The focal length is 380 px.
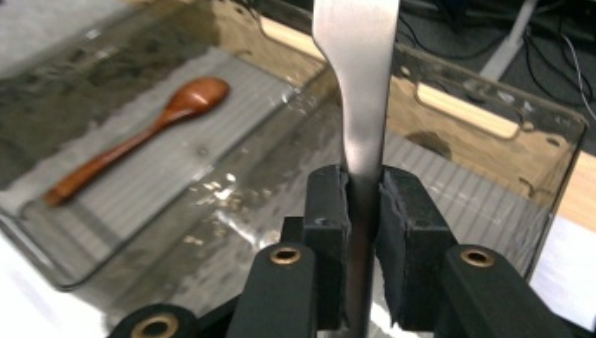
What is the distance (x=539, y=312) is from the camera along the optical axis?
0.173 feet

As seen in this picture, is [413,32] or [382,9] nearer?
[382,9]

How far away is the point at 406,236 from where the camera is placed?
0.237 ft

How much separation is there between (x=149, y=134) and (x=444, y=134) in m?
0.253

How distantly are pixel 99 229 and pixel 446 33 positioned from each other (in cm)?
154.1

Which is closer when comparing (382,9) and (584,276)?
(382,9)

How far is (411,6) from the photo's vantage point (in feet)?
5.109

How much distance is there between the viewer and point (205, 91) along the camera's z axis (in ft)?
1.170

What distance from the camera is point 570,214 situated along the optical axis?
26.4 centimetres

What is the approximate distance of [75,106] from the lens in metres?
0.330

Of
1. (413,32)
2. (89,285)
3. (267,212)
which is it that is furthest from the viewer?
(413,32)

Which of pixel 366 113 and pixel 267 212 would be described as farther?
pixel 267 212

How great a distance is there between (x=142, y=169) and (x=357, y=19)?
10.91 inches

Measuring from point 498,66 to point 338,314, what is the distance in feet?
5.009

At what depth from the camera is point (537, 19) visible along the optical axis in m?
1.529

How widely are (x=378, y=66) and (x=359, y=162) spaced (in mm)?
24

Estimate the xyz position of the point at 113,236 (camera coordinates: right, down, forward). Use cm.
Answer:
(-13.5, 5.0, 28.6)

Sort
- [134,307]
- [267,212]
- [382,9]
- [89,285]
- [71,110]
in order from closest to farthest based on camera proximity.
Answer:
[382,9], [89,285], [134,307], [267,212], [71,110]

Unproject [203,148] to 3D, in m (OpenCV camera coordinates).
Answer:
(-0.081, -0.018, 0.332)

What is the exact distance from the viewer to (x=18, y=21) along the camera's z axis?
40.6 cm

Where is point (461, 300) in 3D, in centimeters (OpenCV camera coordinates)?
(2.7, 2.2, 6.0)

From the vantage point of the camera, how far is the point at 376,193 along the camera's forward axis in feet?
0.324

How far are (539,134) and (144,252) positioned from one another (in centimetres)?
26.5
